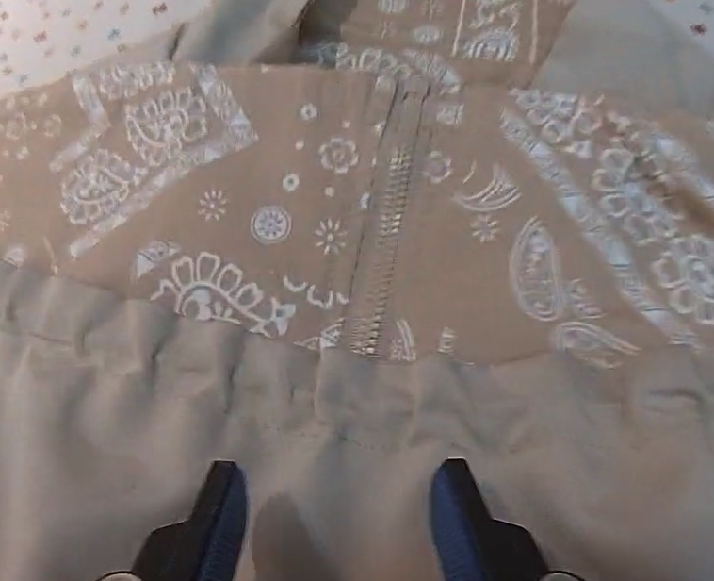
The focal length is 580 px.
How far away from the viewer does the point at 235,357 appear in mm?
155

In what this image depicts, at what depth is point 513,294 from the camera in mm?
157

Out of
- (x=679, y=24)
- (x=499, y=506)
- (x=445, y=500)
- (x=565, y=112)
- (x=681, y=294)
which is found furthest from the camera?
(x=679, y=24)

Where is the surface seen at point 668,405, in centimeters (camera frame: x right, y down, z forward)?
(8.1, 2.8, 13.4)

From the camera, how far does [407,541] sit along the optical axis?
0.412 feet

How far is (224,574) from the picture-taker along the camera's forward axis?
0.310 feet

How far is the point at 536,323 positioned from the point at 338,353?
0.179ft

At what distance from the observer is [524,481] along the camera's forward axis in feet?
0.432

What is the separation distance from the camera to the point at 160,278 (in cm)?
17.0

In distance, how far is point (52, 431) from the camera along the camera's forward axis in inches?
5.83

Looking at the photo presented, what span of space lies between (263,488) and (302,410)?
23 mm

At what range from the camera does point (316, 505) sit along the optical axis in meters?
0.133

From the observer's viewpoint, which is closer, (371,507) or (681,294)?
(371,507)

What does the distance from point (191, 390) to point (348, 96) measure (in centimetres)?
10.8

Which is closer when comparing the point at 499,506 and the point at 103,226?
the point at 499,506

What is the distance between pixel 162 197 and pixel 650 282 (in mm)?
153

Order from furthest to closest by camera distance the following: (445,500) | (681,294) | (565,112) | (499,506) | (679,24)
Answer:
(679,24) → (565,112) → (681,294) → (499,506) → (445,500)

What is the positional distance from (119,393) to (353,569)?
0.268 ft

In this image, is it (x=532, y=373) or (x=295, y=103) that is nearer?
(x=532, y=373)

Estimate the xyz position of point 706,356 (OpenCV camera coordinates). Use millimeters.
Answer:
(97, 16, 140)

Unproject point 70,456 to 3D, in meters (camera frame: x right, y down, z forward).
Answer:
(-0.080, 0.045, 0.144)

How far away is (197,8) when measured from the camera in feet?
0.809
